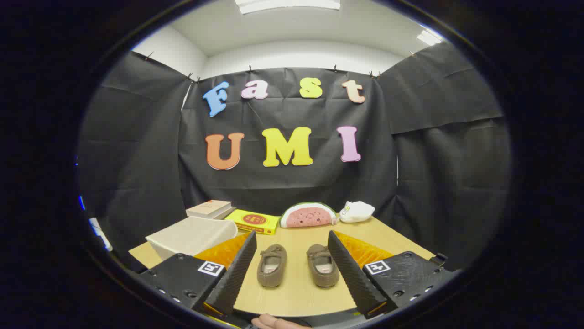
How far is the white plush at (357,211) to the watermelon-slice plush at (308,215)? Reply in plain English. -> The segment joining the white plush at (357,211) and the watermelon-slice plush at (308,215) has a length of 25.8 cm.
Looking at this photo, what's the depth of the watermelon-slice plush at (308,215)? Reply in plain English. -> The watermelon-slice plush at (308,215) appears at a camera distance of 71.0 cm.
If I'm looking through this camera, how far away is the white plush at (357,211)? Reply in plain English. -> The image puts the white plush at (357,211) at a depth of 69.2 cm.
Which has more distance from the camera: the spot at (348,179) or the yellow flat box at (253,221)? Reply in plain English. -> Seen from the camera, of the yellow flat box at (253,221) and the spot at (348,179) the further one is the spot at (348,179).
